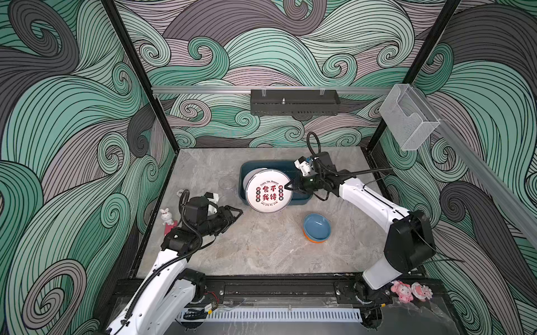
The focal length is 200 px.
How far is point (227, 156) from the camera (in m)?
1.219
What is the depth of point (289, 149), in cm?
125.7
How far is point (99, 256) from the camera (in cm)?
69.5
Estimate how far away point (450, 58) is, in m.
0.757
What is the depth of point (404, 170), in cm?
100.1
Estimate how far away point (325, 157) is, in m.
0.679
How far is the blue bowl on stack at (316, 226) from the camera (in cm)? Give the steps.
Actual span ≈ 12.0 cm
Edge pixels: (303, 220), (330, 233)
Apparent span = √((330 - 303)² + (233 - 220)²) = 30 px
Depth = focal length · actual span / apparent span = 200 · 12.0 / 30 = 80.0 cm
